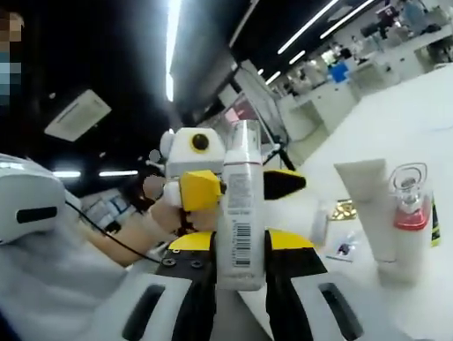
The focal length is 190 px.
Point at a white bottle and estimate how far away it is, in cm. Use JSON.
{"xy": [240, 237], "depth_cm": 9.6}
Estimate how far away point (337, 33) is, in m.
4.060
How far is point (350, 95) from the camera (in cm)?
219.3
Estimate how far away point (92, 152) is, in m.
3.480
